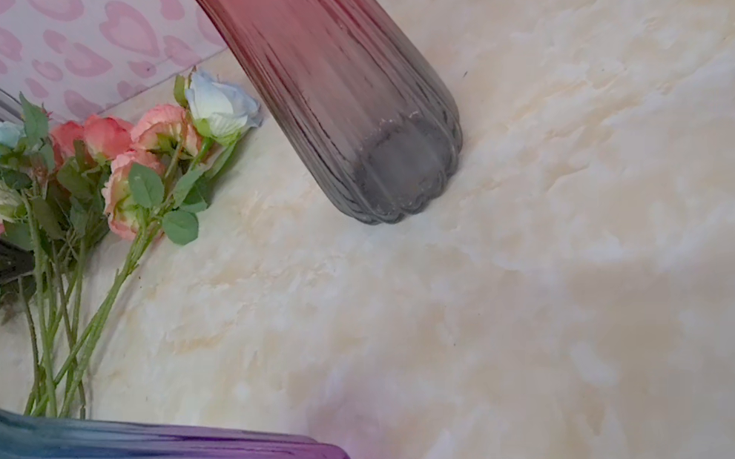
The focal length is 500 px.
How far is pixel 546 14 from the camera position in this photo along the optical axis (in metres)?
0.36

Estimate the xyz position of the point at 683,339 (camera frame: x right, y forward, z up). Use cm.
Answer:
(14.2, 21.7, -4.7)

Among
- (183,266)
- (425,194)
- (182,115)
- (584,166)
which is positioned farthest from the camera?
(182,115)

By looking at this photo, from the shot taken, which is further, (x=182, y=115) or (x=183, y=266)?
(x=182, y=115)

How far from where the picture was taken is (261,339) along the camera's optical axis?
0.35 m

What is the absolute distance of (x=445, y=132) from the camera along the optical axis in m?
0.31

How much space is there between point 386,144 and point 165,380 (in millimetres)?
251

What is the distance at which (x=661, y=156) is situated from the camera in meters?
0.26

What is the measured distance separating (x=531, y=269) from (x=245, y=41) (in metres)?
0.18

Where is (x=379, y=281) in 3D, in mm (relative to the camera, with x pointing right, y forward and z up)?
(8, 323, -33)

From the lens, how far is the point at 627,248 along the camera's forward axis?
250mm

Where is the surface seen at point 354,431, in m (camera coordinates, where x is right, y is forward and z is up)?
(-0.007, 0.280, -0.110)

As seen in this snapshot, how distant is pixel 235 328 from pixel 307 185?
0.394 feet

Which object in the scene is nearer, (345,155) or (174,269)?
(345,155)

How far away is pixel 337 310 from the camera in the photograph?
0.33 m

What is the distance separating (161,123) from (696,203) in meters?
0.44

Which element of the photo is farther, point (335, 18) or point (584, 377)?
point (335, 18)

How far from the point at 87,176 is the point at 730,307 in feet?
1.95

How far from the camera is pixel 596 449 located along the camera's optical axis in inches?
8.38

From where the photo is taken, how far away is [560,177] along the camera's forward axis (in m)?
0.29

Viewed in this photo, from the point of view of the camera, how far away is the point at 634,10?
1.051 feet

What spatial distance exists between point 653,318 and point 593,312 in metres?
0.03

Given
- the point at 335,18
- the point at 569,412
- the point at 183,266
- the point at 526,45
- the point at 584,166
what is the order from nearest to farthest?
the point at 569,412, the point at 335,18, the point at 584,166, the point at 526,45, the point at 183,266
